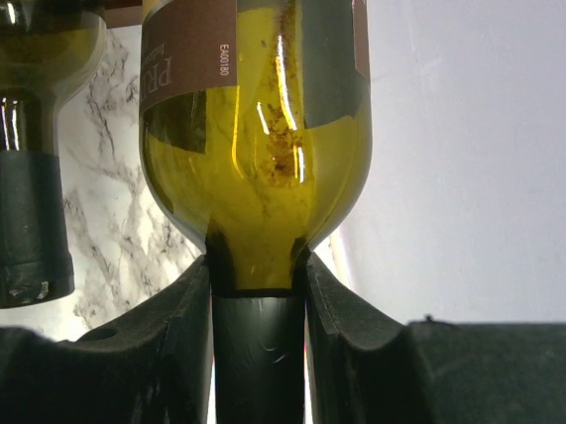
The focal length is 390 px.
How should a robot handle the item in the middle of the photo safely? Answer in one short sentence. Grip it firmly but gently and avoid knocking it, because glass can break.
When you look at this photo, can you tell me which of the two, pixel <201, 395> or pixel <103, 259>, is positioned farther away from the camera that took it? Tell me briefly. I'd go with pixel <103, 259>.
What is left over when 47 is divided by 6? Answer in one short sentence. The remainder is 5, since 6 times 7 is 42.
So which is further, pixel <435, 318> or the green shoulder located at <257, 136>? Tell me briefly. Pixel <435, 318> is farther.
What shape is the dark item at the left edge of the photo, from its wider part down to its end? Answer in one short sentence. It has a rounded body that narrows through a sloping shoulder into a long cylindrical neck.
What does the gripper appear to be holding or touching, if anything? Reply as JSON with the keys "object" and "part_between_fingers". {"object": "glass bottle", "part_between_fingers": "neck"}
